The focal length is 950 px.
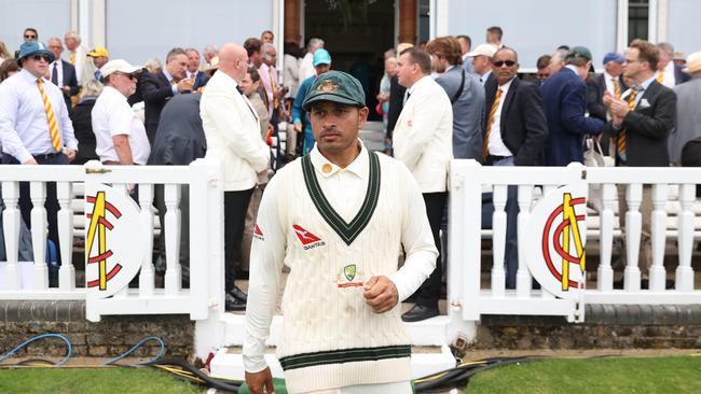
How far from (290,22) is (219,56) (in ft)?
31.0

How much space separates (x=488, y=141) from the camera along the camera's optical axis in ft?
24.8

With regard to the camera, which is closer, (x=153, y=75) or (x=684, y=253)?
(x=684, y=253)

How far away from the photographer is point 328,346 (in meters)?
3.29

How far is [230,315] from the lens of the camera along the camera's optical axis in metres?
6.43

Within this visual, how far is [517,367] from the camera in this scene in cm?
606

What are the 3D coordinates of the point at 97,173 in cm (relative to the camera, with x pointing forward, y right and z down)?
(611, -162, -15)

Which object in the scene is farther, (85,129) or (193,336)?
(85,129)

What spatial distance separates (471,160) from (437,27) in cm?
722

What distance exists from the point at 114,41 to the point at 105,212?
7791 millimetres

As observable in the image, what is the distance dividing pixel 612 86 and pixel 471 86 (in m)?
4.01

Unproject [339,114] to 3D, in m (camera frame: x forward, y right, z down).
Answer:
(3.29, -0.04, -0.29)

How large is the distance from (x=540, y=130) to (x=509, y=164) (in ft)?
1.33

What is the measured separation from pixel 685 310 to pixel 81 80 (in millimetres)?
9001

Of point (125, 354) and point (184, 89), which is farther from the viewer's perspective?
point (184, 89)

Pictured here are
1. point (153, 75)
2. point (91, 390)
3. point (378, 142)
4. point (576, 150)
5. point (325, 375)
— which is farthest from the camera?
point (378, 142)

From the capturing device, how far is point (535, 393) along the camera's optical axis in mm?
5602

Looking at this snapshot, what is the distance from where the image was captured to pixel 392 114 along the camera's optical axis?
402 inches

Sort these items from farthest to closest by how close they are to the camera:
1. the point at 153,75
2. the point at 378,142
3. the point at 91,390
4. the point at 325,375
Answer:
the point at 378,142 > the point at 153,75 > the point at 91,390 > the point at 325,375

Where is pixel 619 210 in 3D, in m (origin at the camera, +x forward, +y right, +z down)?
(7.50, 2.12, 0.11)

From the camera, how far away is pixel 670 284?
7430mm

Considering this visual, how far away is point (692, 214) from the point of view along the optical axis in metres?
6.55

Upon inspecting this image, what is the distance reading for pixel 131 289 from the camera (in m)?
6.52
